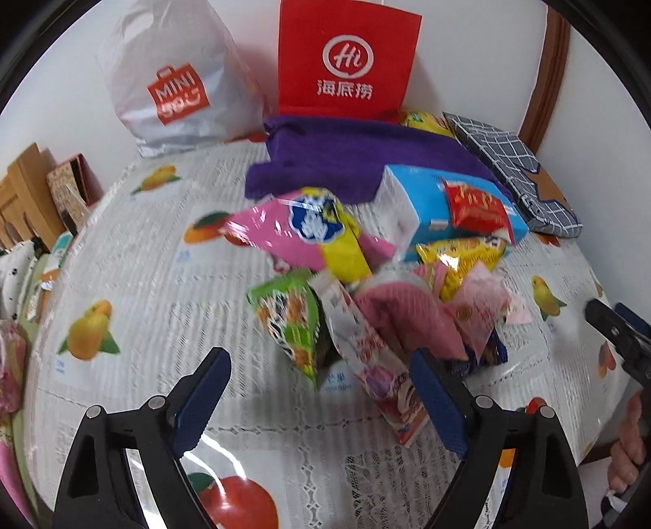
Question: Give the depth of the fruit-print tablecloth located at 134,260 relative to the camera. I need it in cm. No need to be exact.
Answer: 20

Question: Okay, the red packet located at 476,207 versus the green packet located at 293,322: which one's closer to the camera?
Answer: green packet

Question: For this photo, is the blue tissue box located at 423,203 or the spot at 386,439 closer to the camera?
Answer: spot at 386,439

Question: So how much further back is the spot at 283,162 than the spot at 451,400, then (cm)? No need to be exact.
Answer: 17

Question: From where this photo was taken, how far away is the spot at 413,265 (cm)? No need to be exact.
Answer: 22

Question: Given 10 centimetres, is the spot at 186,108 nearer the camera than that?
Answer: No

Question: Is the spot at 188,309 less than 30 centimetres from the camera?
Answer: Yes

